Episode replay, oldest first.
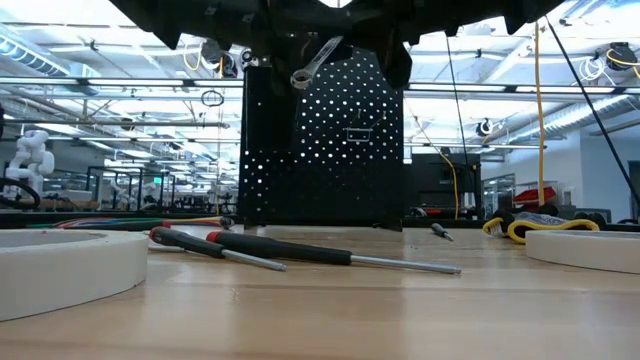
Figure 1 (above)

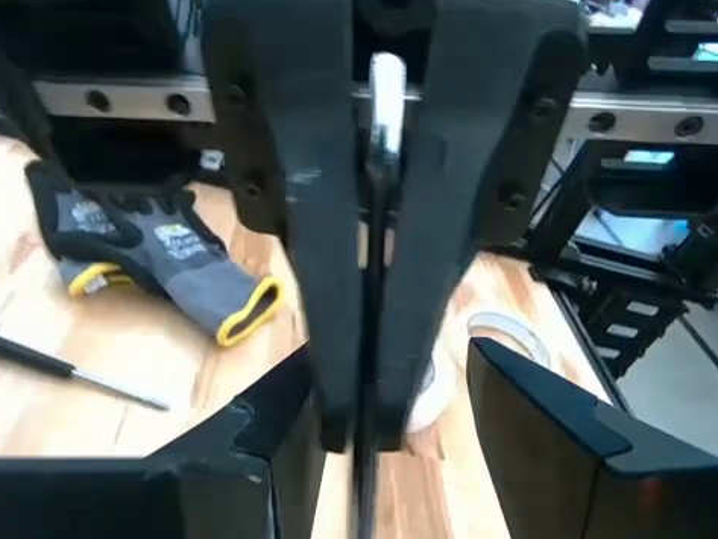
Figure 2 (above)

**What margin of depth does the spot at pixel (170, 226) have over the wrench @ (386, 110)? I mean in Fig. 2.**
31.7 centimeters.

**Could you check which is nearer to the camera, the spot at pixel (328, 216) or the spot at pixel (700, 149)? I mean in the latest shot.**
The spot at pixel (328, 216).

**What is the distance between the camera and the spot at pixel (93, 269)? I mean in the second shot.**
34.4 centimeters.

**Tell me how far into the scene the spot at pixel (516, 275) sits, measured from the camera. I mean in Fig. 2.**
56.9 centimeters.

